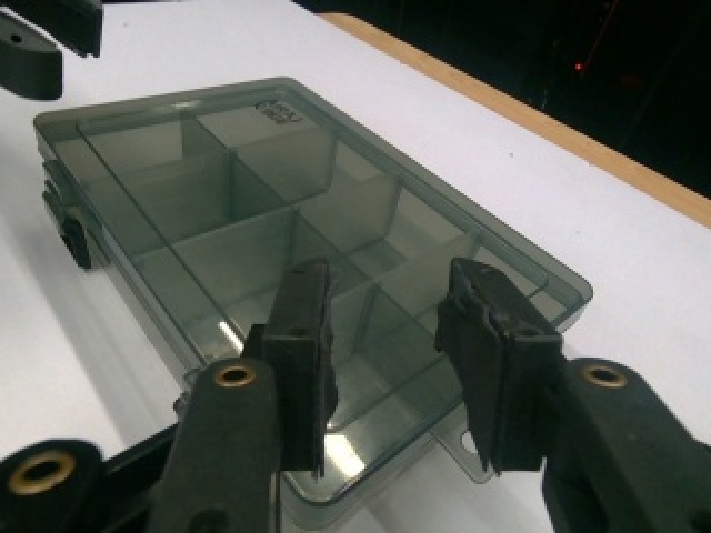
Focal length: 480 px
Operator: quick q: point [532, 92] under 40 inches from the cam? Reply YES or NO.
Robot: NO.
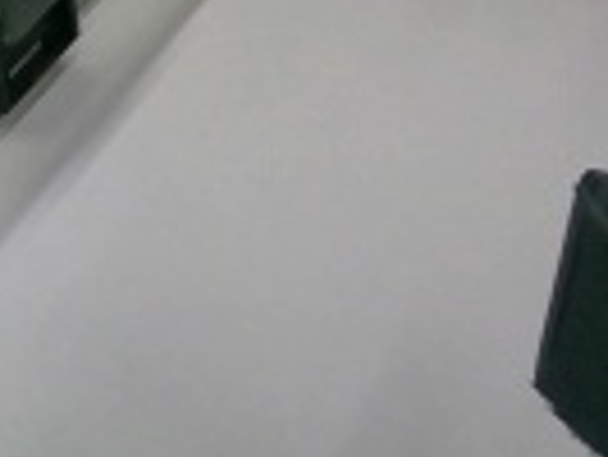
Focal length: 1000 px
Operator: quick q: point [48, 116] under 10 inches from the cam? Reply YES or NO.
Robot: YES.
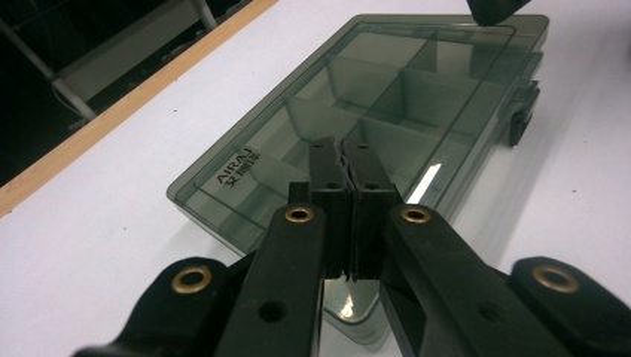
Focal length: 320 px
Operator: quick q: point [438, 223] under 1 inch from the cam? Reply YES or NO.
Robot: NO.
